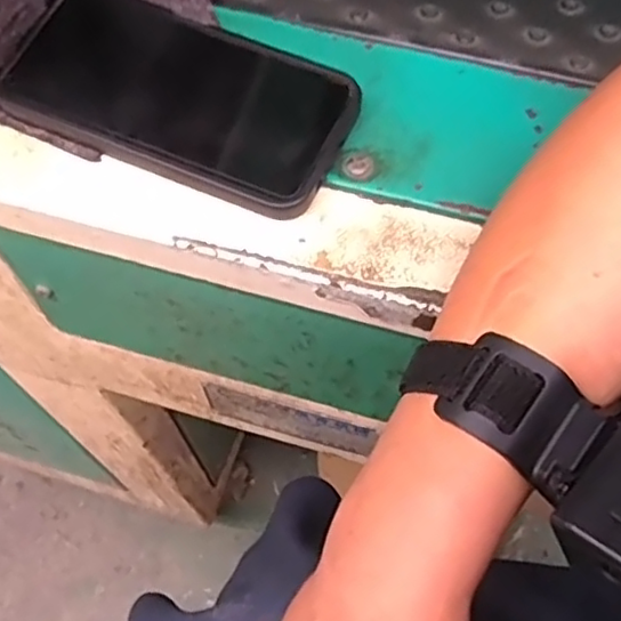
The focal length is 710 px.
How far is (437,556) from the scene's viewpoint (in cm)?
22.4

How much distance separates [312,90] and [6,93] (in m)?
0.146

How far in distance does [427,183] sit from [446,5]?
0.144 metres

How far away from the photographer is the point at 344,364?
38.9 cm

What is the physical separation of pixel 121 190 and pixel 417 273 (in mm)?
146

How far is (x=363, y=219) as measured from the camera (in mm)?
332

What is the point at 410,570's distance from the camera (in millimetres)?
223

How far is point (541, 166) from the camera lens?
0.265m

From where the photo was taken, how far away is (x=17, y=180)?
35.1 centimetres

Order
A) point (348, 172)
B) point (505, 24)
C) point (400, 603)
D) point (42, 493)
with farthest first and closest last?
point (42, 493) > point (505, 24) > point (348, 172) > point (400, 603)

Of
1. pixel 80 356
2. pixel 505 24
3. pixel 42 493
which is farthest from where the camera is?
pixel 42 493

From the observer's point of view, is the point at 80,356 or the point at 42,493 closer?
the point at 80,356

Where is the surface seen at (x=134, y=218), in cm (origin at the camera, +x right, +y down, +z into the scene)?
(-8.2, -4.1, 34.0)

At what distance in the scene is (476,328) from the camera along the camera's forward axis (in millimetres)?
252

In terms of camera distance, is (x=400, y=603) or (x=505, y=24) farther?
(x=505, y=24)

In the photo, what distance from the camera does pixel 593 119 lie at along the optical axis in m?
0.259

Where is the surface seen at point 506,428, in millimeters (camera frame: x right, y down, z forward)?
(65, 40, 230)

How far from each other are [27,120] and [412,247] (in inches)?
7.70

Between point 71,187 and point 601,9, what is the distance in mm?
309

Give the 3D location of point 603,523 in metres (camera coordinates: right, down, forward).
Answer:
(0.091, 0.067, 0.213)

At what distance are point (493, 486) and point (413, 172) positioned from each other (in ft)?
0.544

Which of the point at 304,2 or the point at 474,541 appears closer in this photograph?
the point at 474,541

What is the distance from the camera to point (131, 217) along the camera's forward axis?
1.118 feet
